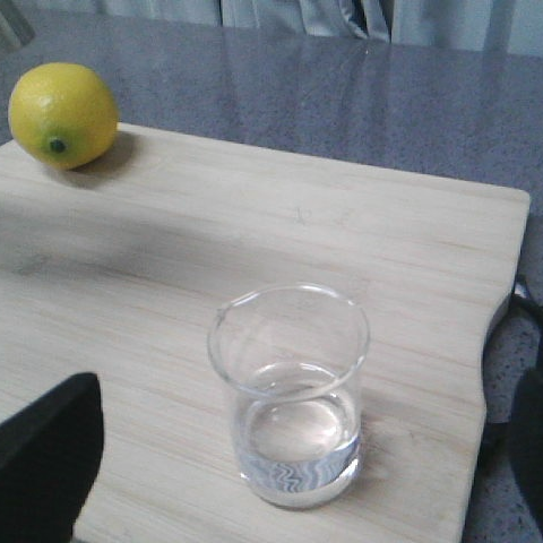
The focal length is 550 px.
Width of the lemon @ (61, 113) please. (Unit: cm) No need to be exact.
A gripper closing on the lemon @ (61, 113) needs an opening of about 7 cm.
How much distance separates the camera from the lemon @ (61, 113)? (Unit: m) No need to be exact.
In this image, the depth of the lemon @ (61, 113) is roughly 0.35 m.
